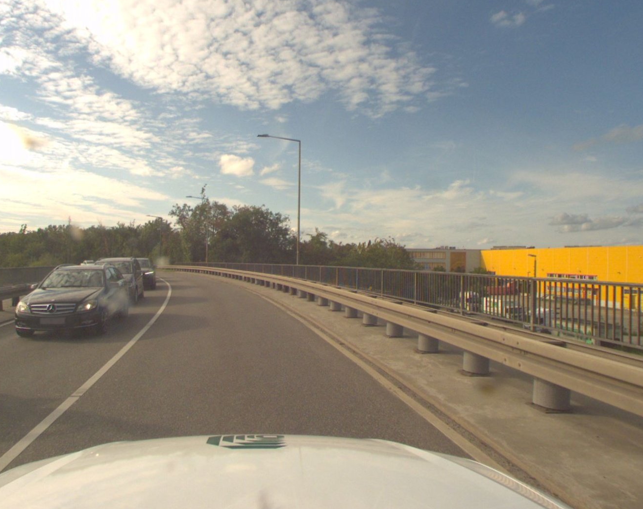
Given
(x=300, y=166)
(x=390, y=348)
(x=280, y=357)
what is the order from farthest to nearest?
1. (x=300, y=166)
2. (x=390, y=348)
3. (x=280, y=357)

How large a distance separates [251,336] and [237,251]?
1994 inches

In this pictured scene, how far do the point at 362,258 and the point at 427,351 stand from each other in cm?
5502

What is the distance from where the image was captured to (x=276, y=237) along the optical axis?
189 feet

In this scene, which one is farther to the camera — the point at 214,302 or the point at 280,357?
the point at 214,302

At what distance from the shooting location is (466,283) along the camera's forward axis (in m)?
11.8

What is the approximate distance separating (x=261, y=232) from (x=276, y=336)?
49267 millimetres

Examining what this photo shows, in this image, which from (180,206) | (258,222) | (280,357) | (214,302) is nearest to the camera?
(280,357)

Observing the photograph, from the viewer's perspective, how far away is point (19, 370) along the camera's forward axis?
242 inches

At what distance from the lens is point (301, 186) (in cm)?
2897

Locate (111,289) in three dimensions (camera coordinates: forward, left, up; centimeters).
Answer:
(1010, 473, -79)

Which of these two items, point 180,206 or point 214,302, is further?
point 180,206

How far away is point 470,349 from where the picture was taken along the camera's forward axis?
548 centimetres

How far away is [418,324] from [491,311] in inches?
178

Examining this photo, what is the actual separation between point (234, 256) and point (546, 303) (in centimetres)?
4821

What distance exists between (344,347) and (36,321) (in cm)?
582

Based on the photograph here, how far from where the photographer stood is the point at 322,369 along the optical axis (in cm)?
654

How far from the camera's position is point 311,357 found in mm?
7293

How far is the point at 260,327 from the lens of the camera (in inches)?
405

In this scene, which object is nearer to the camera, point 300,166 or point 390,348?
point 390,348

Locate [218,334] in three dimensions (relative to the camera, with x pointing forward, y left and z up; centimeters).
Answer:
(915, 204, -156)

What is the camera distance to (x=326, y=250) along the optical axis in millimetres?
73151

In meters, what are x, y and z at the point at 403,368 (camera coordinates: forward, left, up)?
(6.34, -1.00, -1.43)
